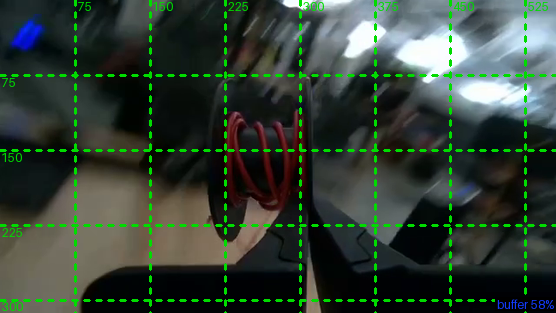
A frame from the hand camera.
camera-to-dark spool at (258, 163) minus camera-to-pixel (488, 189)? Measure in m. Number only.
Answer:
-2.16
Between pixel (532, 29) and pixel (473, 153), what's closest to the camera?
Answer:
pixel (473, 153)
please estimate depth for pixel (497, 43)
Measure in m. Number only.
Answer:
3.54
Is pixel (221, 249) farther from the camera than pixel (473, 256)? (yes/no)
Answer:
No.
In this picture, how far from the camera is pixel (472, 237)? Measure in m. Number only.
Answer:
2.42
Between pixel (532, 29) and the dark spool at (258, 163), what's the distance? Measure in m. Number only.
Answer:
4.79
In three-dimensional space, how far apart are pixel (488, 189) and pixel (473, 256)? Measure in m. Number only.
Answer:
0.58
